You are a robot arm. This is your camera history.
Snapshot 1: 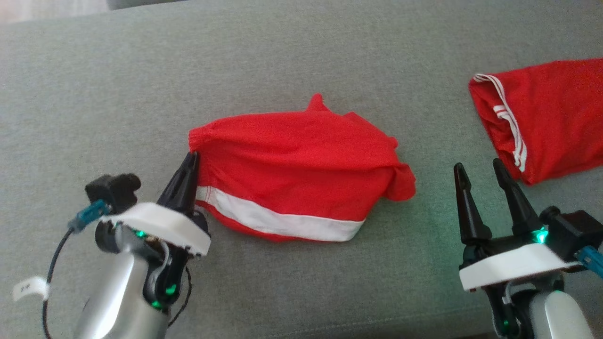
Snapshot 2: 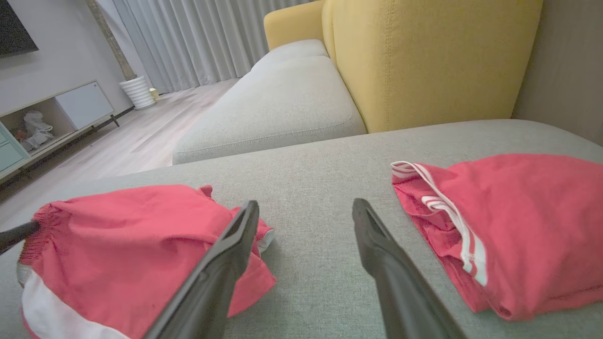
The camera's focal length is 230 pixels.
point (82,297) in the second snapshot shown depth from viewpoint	18.0 centimetres.
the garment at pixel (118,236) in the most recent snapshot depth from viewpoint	18.4 centimetres.
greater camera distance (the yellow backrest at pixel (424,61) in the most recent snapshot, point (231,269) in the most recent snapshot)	The yellow backrest at pixel (424,61) in the most recent snapshot.
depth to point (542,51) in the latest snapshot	43.7 centimetres.
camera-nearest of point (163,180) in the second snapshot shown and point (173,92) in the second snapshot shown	Point (163,180) in the second snapshot shown.
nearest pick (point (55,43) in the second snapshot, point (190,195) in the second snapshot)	Point (190,195) in the second snapshot.
